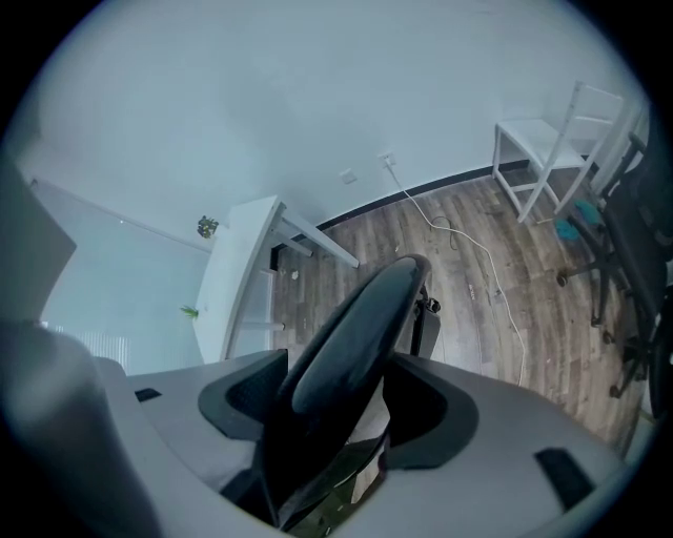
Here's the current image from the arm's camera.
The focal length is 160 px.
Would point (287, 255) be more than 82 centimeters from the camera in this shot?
yep

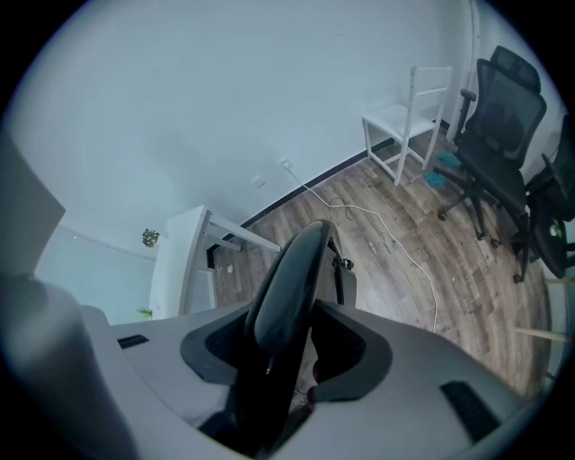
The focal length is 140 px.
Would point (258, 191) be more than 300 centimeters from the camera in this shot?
nope

